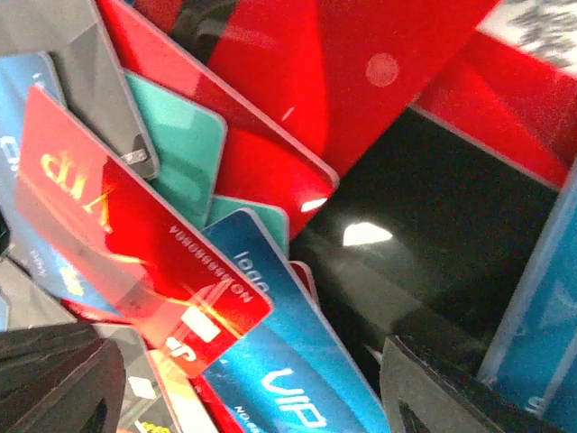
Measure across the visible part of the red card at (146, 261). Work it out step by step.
Physical size ~ 8.4 cm
Endpoints: (22, 146), (233, 342)
Size in the image = sqrt((233 - 22)**2 + (342 - 146)**2) = 288 px
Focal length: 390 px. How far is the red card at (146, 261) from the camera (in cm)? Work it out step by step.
Distance = focal length * physical size / size in the image = 390 * 8.4 / 288 = 11.4 cm
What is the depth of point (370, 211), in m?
0.08
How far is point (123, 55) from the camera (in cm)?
8.6
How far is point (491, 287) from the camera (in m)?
0.08
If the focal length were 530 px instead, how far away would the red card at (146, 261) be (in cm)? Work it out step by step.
Distance = focal length * physical size / size in the image = 530 * 8.4 / 288 = 15.5 cm
